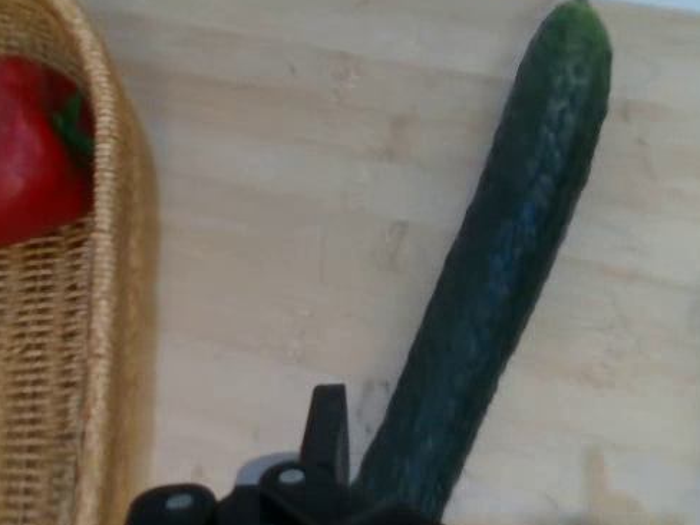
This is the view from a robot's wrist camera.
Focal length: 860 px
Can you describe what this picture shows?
A cucumber lies on a pale surface next to a basket with a red pepper in it, and part of a black gripper shows at the bottom.

How far is the red fruit at [0, 149] from where the picture was taken?
345 mm

Where along the depth axis is the wicker basket at [118, 276], counting from the camera?
322 mm

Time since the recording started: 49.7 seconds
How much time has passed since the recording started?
49.7 seconds have passed since the recording started.

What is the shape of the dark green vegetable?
Long and roughly cylindrical

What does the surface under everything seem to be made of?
Light-coloured wood

